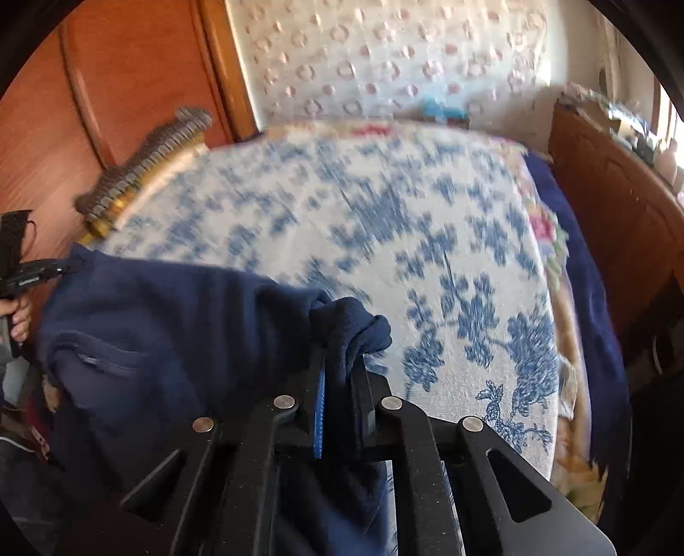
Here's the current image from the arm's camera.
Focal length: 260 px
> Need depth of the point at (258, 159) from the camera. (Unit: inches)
14 in.
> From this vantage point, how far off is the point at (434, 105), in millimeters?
1458 mm.
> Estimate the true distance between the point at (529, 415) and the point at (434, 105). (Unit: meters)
1.99 m.
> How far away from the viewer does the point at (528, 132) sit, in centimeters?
131 cm.
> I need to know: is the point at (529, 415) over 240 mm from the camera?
No.
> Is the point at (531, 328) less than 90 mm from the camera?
No.
